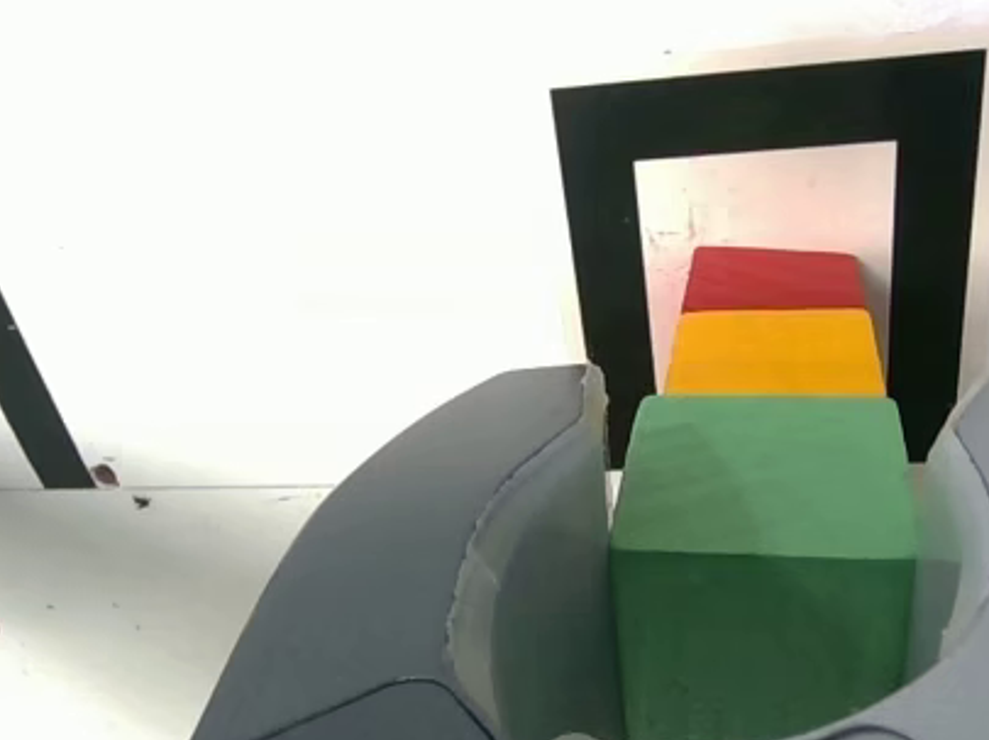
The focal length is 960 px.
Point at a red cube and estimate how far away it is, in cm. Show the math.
Location: (777, 282)
Endpoints: (687, 279), (863, 279)
Size in pixels = 863 - 687 = 176 px
True size ≈ 4.1 cm
Distance from the camera = focal length * true size / size in pixels = 960 * 4.1 / 176 = 22.4 cm
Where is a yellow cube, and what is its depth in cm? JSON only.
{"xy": [777, 355], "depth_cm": 18.5}
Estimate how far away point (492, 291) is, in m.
0.252
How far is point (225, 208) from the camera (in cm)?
25.0
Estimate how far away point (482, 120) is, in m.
0.229
